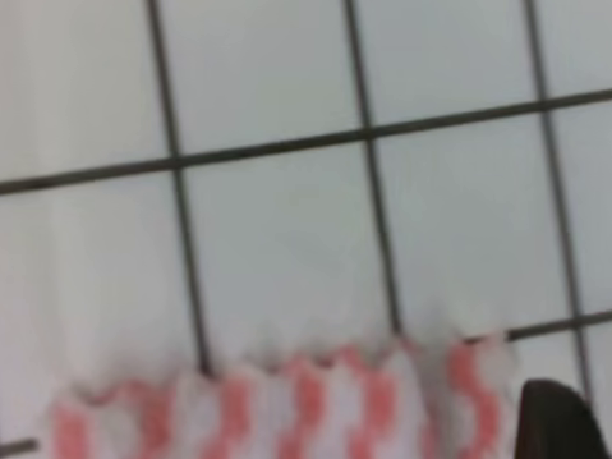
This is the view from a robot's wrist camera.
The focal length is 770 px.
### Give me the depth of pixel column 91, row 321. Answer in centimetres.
20.8 cm.

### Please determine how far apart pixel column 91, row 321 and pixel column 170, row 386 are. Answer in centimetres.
2.7 cm.

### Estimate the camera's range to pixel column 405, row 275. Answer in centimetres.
22.2 cm.

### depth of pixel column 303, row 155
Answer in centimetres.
21.6 cm.

